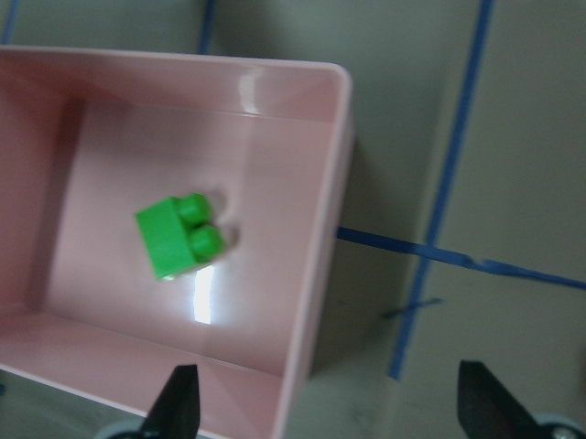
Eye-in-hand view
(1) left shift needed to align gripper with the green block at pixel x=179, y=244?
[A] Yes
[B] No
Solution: [A]
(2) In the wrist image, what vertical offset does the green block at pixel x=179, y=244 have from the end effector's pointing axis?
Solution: up 0.016 m
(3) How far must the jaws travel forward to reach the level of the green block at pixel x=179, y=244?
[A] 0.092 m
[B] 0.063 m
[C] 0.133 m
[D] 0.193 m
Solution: [D]
